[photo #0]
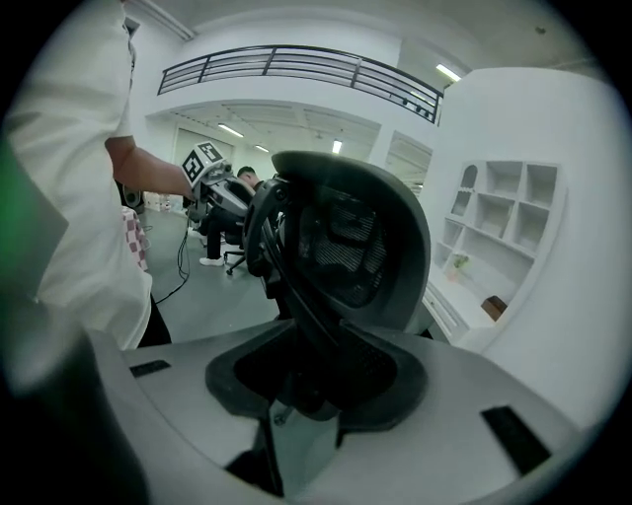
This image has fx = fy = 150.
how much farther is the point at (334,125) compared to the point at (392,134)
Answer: approx. 0.96 m
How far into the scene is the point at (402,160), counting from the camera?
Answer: approx. 3.13 m
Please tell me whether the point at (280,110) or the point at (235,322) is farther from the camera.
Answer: the point at (280,110)
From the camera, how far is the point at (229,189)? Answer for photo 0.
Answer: approx. 0.30 m
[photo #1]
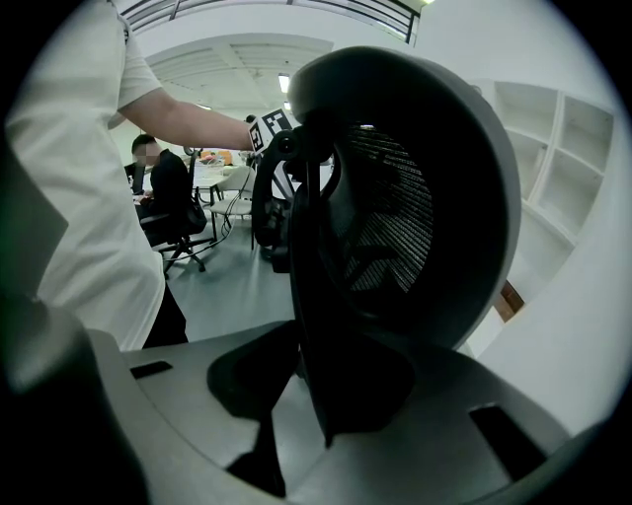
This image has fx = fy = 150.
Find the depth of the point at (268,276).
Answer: approx. 1.32 m
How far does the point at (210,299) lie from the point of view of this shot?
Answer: approx. 1.02 m
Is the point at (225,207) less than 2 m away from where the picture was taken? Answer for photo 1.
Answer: yes
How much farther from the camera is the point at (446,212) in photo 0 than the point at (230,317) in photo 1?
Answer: 0.30 m
